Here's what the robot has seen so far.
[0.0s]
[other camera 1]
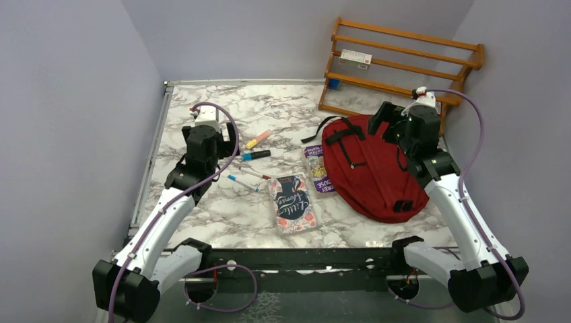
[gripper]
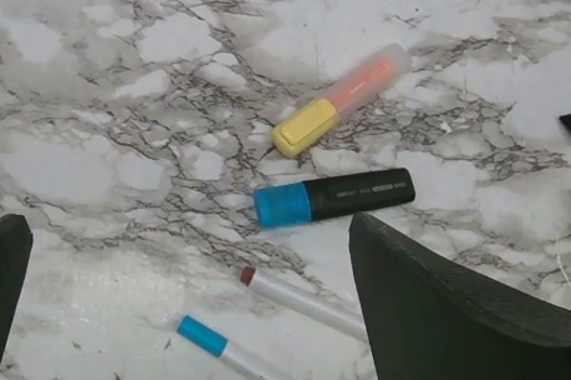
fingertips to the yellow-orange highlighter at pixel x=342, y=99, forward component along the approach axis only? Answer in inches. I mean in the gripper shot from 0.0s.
7.4
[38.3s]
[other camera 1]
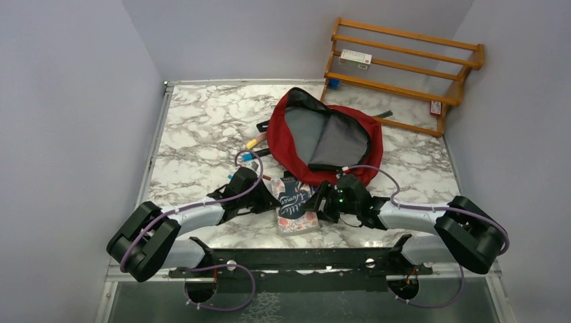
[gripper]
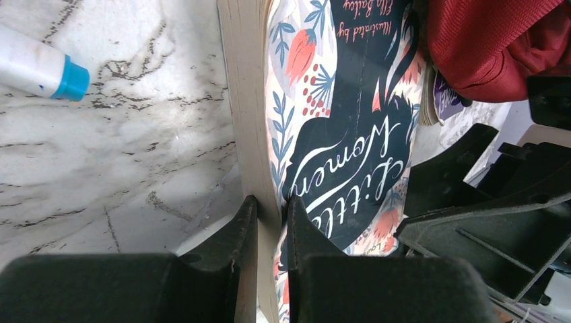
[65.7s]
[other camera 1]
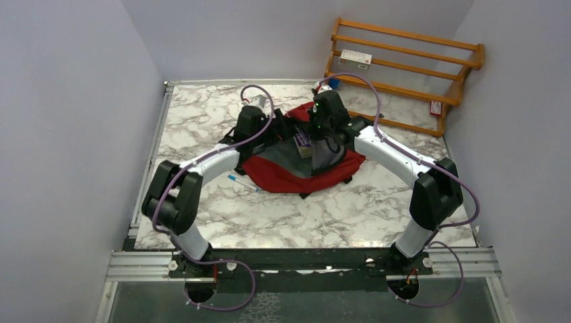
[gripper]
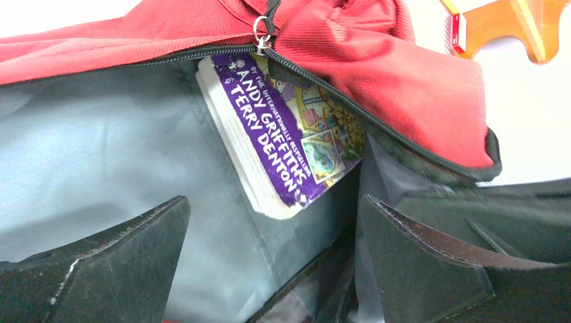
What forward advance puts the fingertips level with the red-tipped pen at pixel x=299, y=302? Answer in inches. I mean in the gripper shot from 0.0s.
2.5
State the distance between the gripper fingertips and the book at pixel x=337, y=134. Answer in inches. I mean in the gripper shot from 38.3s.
1.8
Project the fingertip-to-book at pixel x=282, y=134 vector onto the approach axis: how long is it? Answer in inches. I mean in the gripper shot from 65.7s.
3.2
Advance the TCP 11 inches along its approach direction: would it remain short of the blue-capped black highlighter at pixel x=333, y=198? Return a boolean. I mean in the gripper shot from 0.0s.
false
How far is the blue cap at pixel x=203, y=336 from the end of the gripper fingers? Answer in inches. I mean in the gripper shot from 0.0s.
7.8
